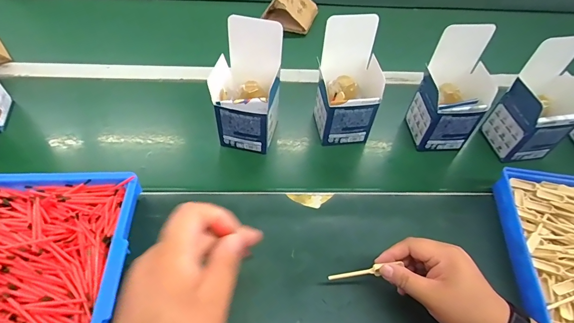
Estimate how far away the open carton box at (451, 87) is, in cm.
54.0
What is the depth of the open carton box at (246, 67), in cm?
52.2
